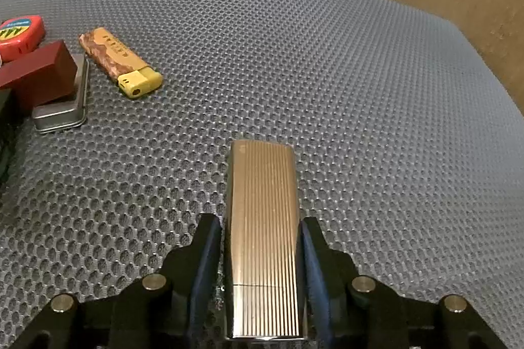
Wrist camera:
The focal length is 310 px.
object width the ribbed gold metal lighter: 2.8 cm
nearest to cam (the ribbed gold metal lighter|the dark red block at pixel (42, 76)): the ribbed gold metal lighter
